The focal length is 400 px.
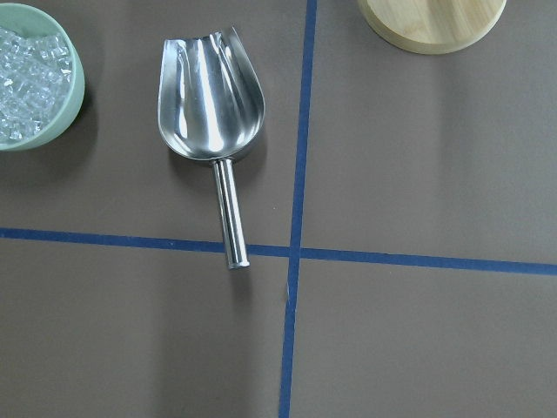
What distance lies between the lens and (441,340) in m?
0.371

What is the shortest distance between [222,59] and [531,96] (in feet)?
0.996

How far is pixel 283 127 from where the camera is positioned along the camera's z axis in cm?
39.7

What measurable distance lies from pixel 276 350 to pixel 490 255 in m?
0.219

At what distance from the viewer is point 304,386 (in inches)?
14.58

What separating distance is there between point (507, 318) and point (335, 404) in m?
0.178

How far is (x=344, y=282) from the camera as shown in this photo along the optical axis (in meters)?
0.379

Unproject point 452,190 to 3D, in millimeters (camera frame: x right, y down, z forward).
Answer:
(165, -17, 385)

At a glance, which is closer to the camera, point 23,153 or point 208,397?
point 208,397

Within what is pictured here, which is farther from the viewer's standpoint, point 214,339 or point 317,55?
point 317,55

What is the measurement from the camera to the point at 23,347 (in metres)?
0.382

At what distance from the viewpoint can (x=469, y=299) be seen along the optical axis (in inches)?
14.72

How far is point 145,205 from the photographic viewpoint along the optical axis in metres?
0.394

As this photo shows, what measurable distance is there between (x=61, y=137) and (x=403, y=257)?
1.170ft

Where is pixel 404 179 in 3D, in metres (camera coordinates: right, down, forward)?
(0.120, -0.027, 0.388)

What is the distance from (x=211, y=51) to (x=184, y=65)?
0.101ft

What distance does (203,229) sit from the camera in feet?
1.278

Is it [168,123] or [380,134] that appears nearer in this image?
[168,123]

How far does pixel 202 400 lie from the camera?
372 millimetres

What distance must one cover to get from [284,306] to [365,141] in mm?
177

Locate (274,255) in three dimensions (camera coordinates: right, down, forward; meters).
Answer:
(-0.005, 0.046, 0.385)
